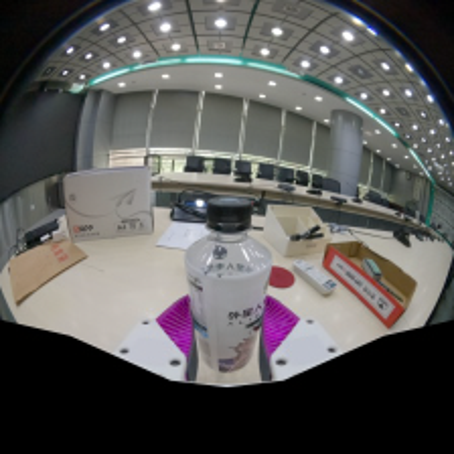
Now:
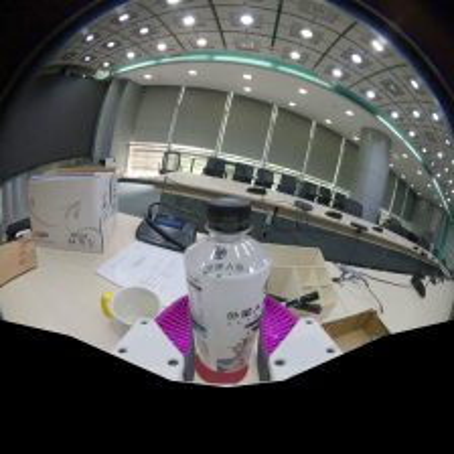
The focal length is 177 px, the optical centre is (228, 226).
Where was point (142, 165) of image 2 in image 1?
hidden
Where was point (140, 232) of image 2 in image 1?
[175, 214]
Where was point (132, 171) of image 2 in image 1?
hidden
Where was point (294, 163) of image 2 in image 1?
[269, 151]
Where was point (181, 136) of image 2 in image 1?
[158, 139]
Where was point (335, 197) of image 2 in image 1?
[312, 178]
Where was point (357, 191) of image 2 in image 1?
[333, 170]
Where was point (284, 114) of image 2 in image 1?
[255, 106]
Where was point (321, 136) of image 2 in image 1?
[292, 123]
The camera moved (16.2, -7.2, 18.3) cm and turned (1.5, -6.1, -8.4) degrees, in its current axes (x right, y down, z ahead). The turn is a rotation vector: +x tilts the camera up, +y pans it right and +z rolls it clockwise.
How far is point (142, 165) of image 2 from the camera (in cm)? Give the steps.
In image 1: hidden, so can't triangulate
Depth by eye ≈ 451.5 cm
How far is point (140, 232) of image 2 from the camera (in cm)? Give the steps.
In image 1: (175, 214)
Lens distortion: too large to triangulate
Depth by eye ≈ 55.1 cm
